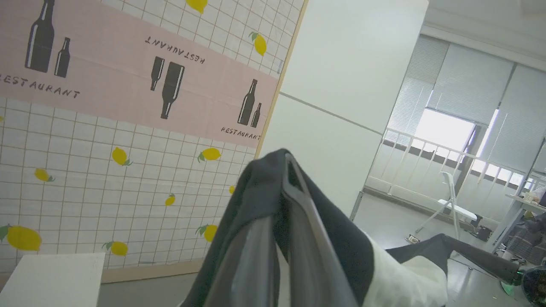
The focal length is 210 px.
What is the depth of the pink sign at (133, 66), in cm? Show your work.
True size ≈ 29.4 cm
Opposite edges: (122, 120), (143, 20)
Size in pixels = √((143 - 122)² + (120 - 20)²) = 102 px
Depth = focal length × true size / size in pixels = 210 × 29.4 / 102 = 60.5 cm
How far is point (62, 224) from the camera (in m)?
0.613
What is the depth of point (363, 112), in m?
1.535
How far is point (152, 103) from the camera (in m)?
0.654
